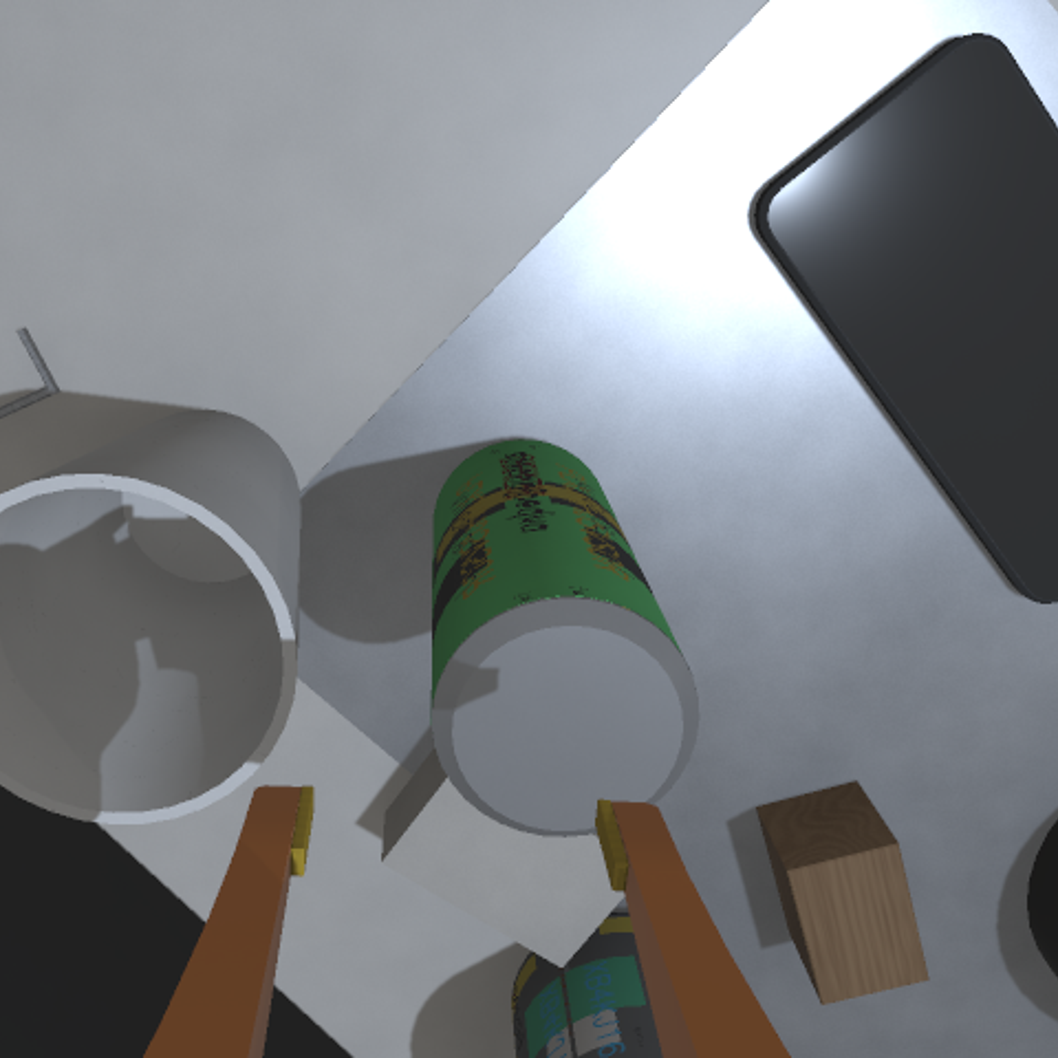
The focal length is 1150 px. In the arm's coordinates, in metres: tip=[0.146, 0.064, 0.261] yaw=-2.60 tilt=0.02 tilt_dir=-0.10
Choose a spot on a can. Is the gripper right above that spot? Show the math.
Can: pixel (549, 646)
Going straight down, the gripper lands at: (445, 465)
Error right in the image ~ 0.019 m
Error up in the image ~ 0.002 m
Image right, in the arm's axes = (cos(yaw), sin(yaw)) = (cos(-2.60), sin(-2.60)) = (-0.857, -0.516)
Image up, in the arm's axes = (-sin(yaw), cos(yaw)) = (0.516, -0.857)
Move = error right * image right + error up * image up = 0.019 * (-0.857, -0.516) + 0.002 * (0.516, -0.857) = (-0.015, -0.012) m
New position = tip + move = (0.146, 0.064) + (-0.015, -0.012) = (0.131, 0.052) m
Length of the move = sqrt((-0.015)**2 + (-0.012)**2) = 0.019 m
Lined up (within 0.02 m)? 0.019 < 0.02, so yes
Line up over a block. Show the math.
Block: pixel (497, 867)
Going straight down, the gripper lands at: (445, 465)
Error right in the image ~ 0.023 m
Error up in the image ~ -0.120 m
Image right, in the arm's axes = (cos(yaw), sin(yaw)) = (cos(-2.60), sin(-2.60)) = (-0.857, -0.516)
Image up, in the arm's axes = (-sin(yaw), cos(yaw)) = (0.516, -0.857)
Move = error right * image right + error up * image up = 0.023 * (-0.857, -0.516) + (-0.120) * (0.516, -0.857) = (-0.082, 0.091) m
New position = tip + move = (0.146, 0.064) + (-0.082, 0.091) = (0.064, 0.155) m
Length of the move = sqrt((-0.082)**2 + 0.091**2) = 0.122 m
Lined up before moving (within 0.02 m)? 0.122 >= 0.02, so no
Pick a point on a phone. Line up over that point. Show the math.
Phone: pixel (968, 298)
Going straight down, the gripper lands at: (445, 465)
Error right in the image ~ 0.142 m
Error up in the image ~ 0.058 m
Image right, in the arm's axes = (cos(yaw), sin(yaw)) = (cos(-2.60), sin(-2.60)) = (-0.857, -0.516)
Image up, in the arm's axes = (-sin(yaw), cos(yaw)) = (0.516, -0.857)
Move = error right * image right + error up * image up = 0.142 * (-0.857, -0.516) + 0.058 * (0.516, -0.857) = (-0.092, -0.123) m
New position = tip + move = (0.146, 0.064) + (-0.092, -0.123) = (0.054, -0.059) m
Length of the move = sqrt((-0.092)**2 + (-0.123)**2) = 0.154 m
Lined up before moving (within 0.02 m)? 0.154 >= 0.02, so no
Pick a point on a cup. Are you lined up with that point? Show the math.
Cup: pixel (124, 622)
Going straight down, the gripper lands at: (445, 465)
Error right in the image ~ -0.088 m
Error up in the image ~ -0.039 m
Image right, in the arm's axes = (cos(yaw), sin(yaw)) = (cos(-2.60), sin(-2.60)) = (-0.857, -0.516)
Image up, in the arm's axes = (-sin(yaw), cos(yaw)) = (0.516, -0.857)
Move = error right * image right + error up * image up = -0.088 * (-0.857, -0.516) + (-0.039) * (0.516, -0.857) = (0.055, 0.079) m
New position = tip + move = (0.146, 0.064) + (0.055, 0.079) = (0.201, 0.143) m
Length of the move = sqrt(0.055**2 + 0.079**2) = 0.096 m
Lined up (within 0.02 m)? 0.096 >= 0.02, so no
